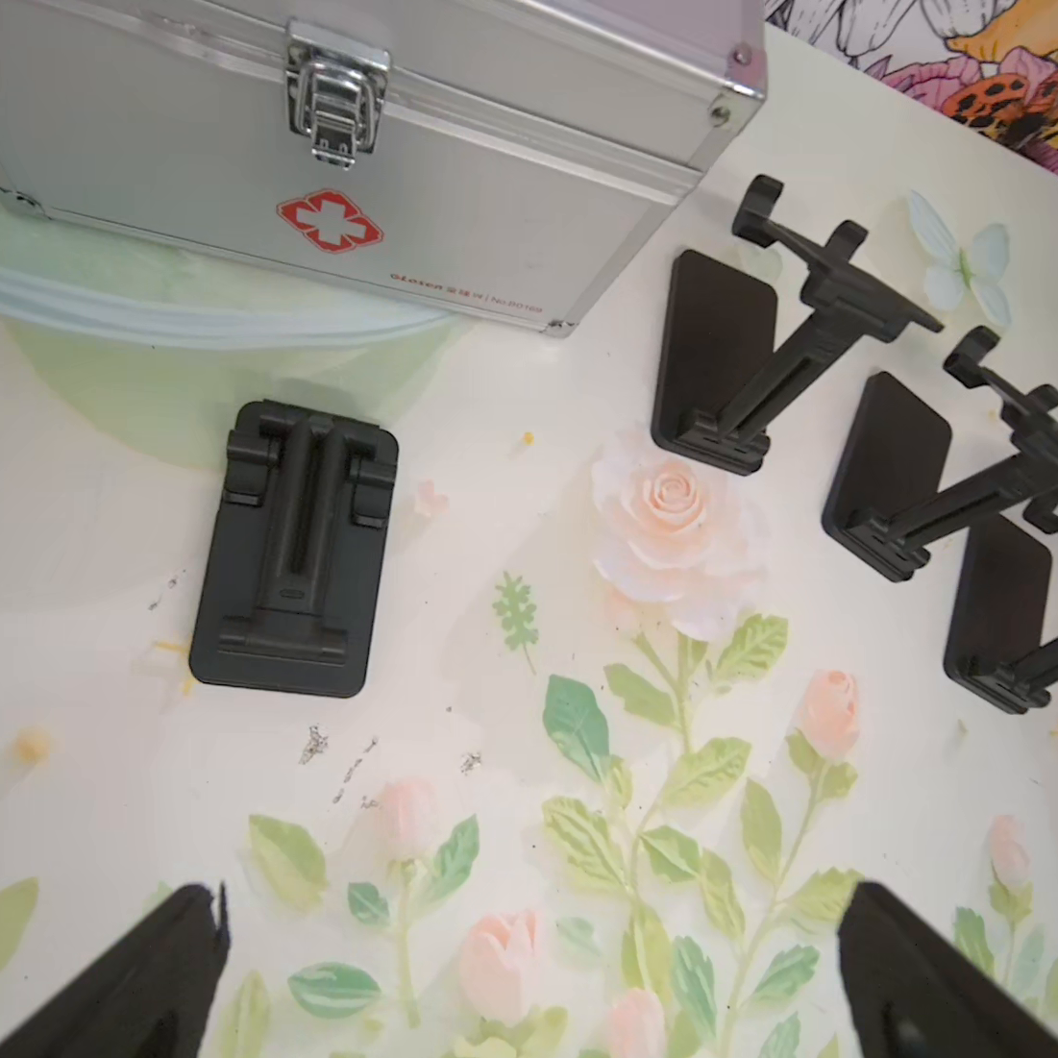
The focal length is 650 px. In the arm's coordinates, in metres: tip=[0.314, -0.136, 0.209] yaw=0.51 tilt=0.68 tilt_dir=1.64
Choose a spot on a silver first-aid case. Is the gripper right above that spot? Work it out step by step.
Silver first-aid case: at (334, 150)
Going straight down, the gripper lands at: (388, 741)
Error right in the picture ≈ -0.033 m
Error up in the picture ≈ 0.195 m
Picture right, in the arm's axes = (cos(yaw), sin(yaw)) = (cos(0.51), sin(0.51)) = (0.873, 0.488)
Picture up, in the arm's axes = (-sin(yaw), cos(yaw)) = (-0.488, 0.873)
Move = error right × picture right + error up × picture up = -0.033 × (0.873, 0.488) + 0.195 × (-0.488, 0.873) = (-0.124, 0.154) m
Target = tip + move = (0.314, -0.136) + (-0.124, 0.154) = (0.190, 0.018) m
Distance to move = √((-0.124)² + 0.154²) = 0.198 m
Lined up (within 0.02 m)? 0.198 ≥ 0.02, so no
